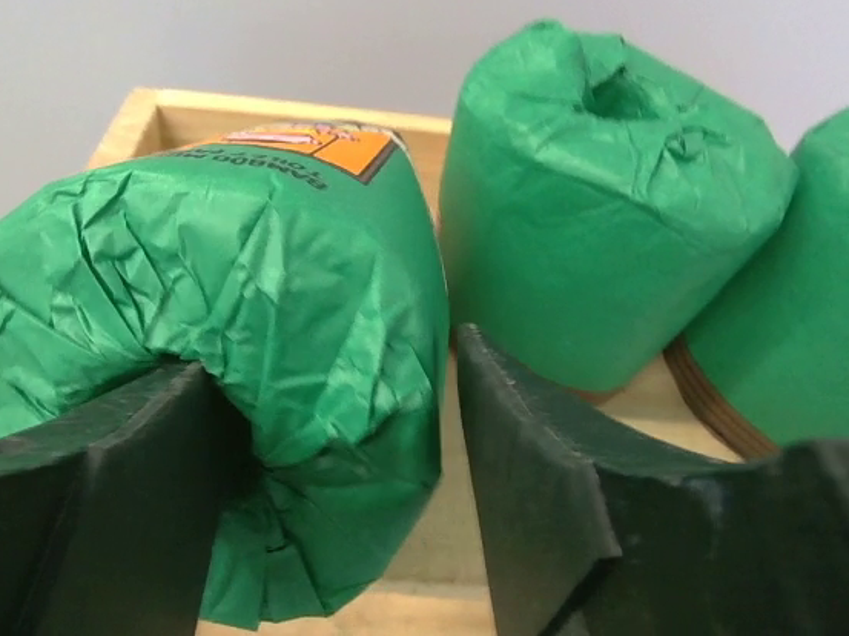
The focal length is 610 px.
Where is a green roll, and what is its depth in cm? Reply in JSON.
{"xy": [763, 360], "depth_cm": 22.1}
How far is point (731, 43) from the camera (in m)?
0.361
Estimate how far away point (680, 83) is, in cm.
23.1
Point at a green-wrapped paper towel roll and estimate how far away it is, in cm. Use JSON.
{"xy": [610, 189], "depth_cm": 17.8}
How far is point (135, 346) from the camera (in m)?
0.107
